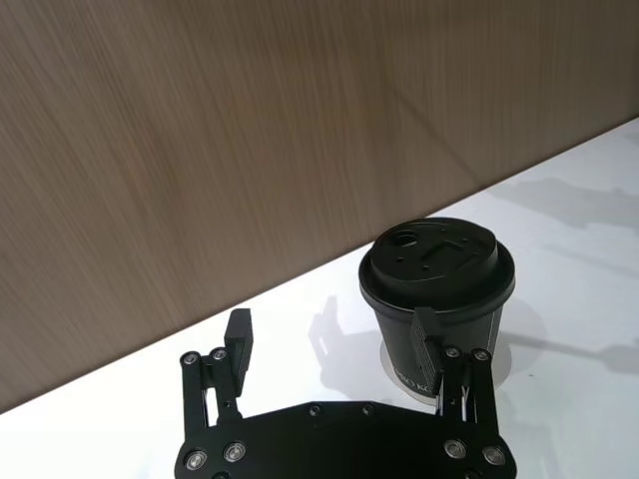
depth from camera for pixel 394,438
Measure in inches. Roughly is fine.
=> Roughly 5 in.
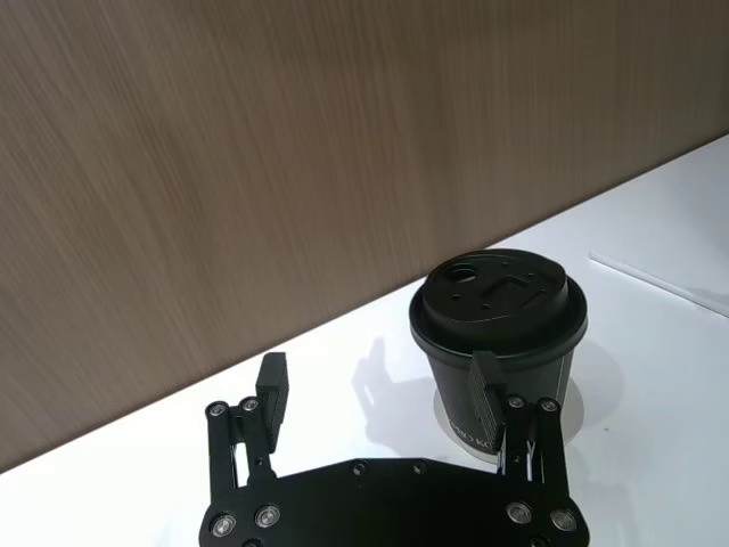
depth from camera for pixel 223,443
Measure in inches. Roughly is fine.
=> Roughly 6 in.
